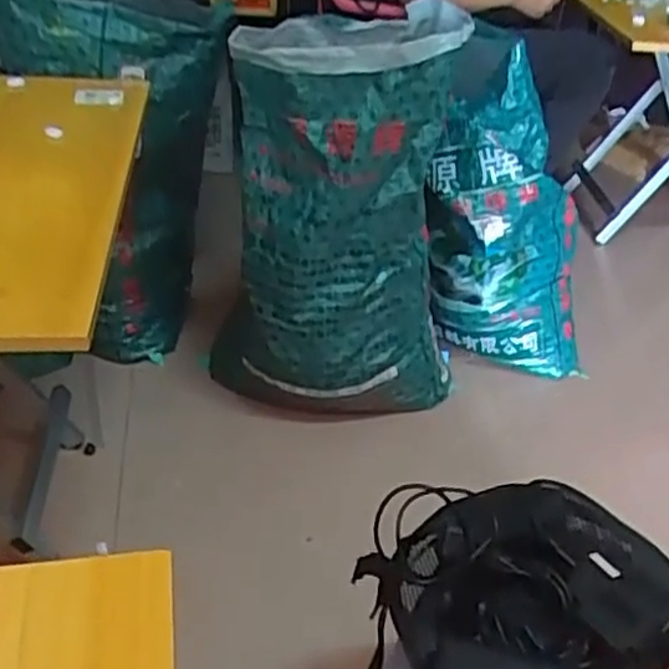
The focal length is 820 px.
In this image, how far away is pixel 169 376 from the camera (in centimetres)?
128.4

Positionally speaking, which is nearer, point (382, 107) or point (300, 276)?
point (382, 107)

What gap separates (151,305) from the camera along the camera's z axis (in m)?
1.321

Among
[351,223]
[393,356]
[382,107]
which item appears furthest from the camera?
[393,356]

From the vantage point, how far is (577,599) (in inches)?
25.47

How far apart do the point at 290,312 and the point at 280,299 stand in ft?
0.078

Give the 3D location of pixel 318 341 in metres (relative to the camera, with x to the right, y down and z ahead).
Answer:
(-0.022, 0.010, 1.155)

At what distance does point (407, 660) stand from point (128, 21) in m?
0.802

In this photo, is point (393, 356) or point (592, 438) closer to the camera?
point (393, 356)

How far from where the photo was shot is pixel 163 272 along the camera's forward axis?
4.293 feet

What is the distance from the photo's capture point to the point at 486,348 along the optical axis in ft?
4.389

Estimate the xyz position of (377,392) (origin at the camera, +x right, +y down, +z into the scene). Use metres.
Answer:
(0.065, 0.087, 1.246)

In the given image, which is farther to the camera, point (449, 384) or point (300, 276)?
point (449, 384)

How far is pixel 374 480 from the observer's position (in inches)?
49.41

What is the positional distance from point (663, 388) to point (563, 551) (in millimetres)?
879

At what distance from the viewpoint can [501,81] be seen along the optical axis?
1.133 meters

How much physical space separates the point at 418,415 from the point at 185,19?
672 mm

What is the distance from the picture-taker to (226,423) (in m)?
1.252

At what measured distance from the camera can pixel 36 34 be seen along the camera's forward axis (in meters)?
1.023

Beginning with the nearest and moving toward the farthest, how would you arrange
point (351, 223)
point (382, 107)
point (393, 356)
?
1. point (382, 107)
2. point (351, 223)
3. point (393, 356)

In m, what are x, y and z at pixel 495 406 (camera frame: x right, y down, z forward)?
(0.265, 0.118, 1.352)

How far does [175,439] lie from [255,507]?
156mm

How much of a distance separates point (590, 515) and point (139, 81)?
75.0cm
